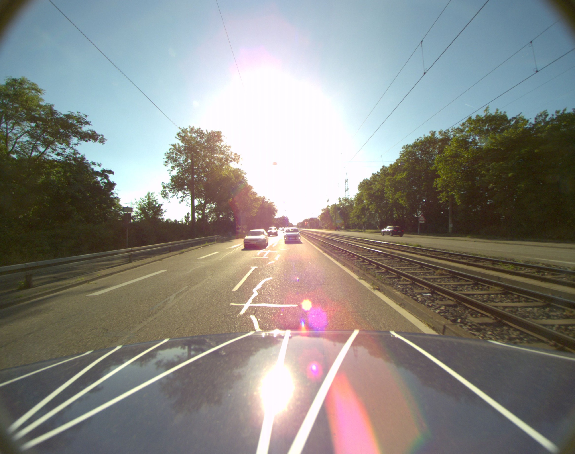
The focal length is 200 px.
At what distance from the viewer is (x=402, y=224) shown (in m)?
49.2

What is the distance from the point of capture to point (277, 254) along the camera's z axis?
12288 millimetres

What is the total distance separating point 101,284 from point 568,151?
1271 inches

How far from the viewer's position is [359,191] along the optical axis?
68.7 metres

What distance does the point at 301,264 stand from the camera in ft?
30.2

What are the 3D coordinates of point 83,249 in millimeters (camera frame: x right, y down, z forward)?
(-10779, 1080, 10587)

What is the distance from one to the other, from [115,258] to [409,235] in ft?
136

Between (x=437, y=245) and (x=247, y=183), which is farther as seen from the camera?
(x=247, y=183)

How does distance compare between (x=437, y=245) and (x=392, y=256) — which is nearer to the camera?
(x=392, y=256)

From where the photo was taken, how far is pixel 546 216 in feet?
60.6

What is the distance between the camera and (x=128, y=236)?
14088mm

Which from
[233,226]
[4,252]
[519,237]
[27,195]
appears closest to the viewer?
[4,252]

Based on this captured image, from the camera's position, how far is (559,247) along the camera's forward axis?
51.1 feet

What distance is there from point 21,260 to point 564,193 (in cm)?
3591

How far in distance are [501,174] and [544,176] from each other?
2.68 metres

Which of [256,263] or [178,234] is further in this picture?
[178,234]

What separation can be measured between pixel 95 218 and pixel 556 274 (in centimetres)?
2516

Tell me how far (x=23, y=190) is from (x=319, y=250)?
15633 millimetres

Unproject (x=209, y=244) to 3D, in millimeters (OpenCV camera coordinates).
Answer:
(-8245, 1546, 21030)

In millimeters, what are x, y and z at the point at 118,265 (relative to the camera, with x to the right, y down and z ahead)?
(-7746, 1632, 9179)

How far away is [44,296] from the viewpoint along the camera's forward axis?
5.11m

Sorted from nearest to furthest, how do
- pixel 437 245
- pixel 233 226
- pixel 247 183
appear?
pixel 437 245
pixel 247 183
pixel 233 226

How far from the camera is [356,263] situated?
8.83 meters
